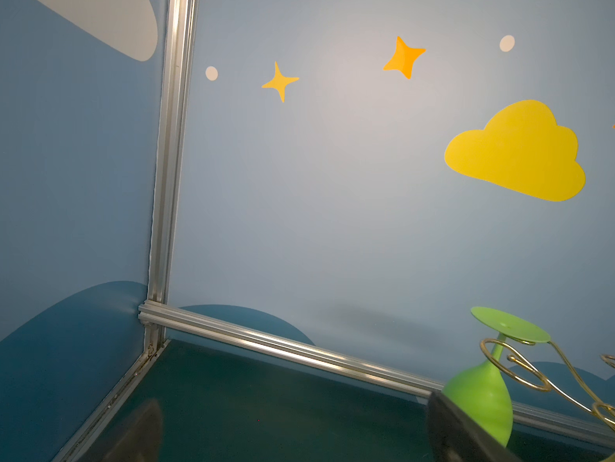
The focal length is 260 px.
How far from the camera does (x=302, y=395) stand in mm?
525

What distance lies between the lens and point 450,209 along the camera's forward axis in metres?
0.515

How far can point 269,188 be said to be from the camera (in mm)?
510

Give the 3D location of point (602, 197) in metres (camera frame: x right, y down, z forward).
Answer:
(0.521, -0.052, 0.511)

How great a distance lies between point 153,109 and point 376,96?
0.374 meters

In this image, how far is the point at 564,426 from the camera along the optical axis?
59.1cm

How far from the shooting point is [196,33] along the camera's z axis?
1.505 ft

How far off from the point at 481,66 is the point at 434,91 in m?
0.072

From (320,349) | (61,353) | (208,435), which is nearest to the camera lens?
(61,353)

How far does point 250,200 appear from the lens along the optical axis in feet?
1.692

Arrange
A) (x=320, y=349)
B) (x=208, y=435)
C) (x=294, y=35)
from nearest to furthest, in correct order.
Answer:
1. (x=208, y=435)
2. (x=294, y=35)
3. (x=320, y=349)

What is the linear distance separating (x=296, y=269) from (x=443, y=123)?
0.358 m

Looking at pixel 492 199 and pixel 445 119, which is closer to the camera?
pixel 445 119

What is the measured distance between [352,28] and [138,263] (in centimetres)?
52.9

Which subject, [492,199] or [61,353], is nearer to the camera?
[61,353]

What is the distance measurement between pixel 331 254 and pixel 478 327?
1.163 ft

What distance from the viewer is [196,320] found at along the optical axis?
20.94 inches

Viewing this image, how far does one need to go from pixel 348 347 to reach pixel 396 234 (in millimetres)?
260

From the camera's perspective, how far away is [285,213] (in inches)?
20.49

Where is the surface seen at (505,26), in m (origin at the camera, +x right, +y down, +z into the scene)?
(0.295, -0.283, 0.449)

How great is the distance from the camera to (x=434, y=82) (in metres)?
0.466

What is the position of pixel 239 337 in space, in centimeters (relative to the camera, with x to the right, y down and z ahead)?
(-14.7, 21.2, 53.4)

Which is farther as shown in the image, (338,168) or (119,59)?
(338,168)
